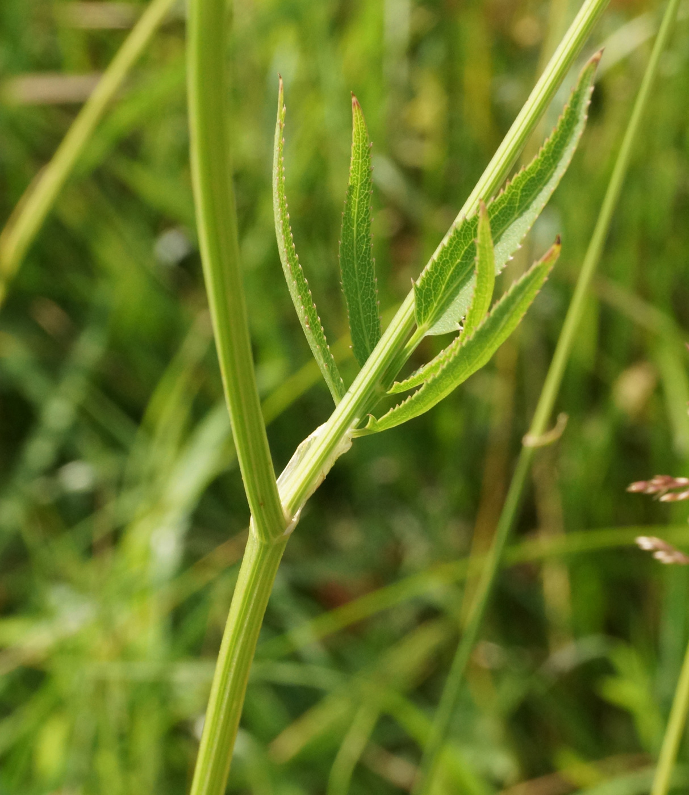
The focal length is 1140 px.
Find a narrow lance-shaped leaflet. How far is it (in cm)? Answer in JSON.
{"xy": [294, 266], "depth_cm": 14.0}
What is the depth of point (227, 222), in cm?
10.9
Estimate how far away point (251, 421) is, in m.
0.123
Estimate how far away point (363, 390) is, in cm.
13.7
